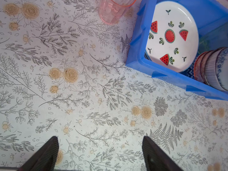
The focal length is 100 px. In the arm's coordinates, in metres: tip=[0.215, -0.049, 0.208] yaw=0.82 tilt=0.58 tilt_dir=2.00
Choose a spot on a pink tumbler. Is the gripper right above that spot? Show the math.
Pink tumbler: at (117, 6)
Where the gripper would land: (82, 107)
Error right in the image ≈ 0.068 m
Error up in the image ≈ 0.219 m
Image right, in the arm's axes = (cos(yaw), sin(yaw)) = (cos(0.82), sin(0.82)) = (0.682, 0.731)
Image up, in the arm's axes = (-sin(yaw), cos(yaw)) = (-0.731, 0.682)
Move = error right · image right + error up · image up = 0.068 · (0.682, 0.731) + 0.219 · (-0.731, 0.682) = (-0.114, 0.199) m
Goal = tip + move = (0.215, -0.049) + (-0.114, 0.199) = (0.101, 0.150) m
Distance to move = √((-0.114)² + 0.199²) = 0.229 m
Lined up (within 0.02 m)? 0.229 ≥ 0.02, so no
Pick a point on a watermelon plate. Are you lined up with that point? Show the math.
Watermelon plate: at (172, 35)
Where the gripper would land: (82, 107)
Error right in the image ≈ 0.279 m
Error up in the image ≈ 0.208 m
Image right, in the arm's axes = (cos(yaw), sin(yaw)) = (cos(0.82), sin(0.82)) = (0.682, 0.731)
Image up, in the arm's axes = (-sin(yaw), cos(yaw)) = (-0.731, 0.682)
Move = error right · image right + error up · image up = 0.279 · (0.682, 0.731) + 0.208 · (-0.731, 0.682) = (0.038, 0.346) m
Goal = tip + move = (0.215, -0.049) + (0.038, 0.346) = (0.253, 0.297) m
Distance to move = √(0.038² + 0.346²) = 0.348 m
Lined up (within 0.02 m)? 0.348 ≥ 0.02, so no
